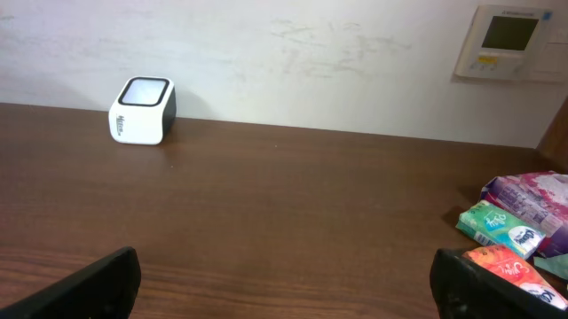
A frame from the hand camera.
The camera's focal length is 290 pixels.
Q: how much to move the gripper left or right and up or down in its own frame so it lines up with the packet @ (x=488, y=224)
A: Right: 25.6 cm, down: 15.1 cm.
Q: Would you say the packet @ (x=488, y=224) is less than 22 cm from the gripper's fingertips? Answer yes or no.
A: No.
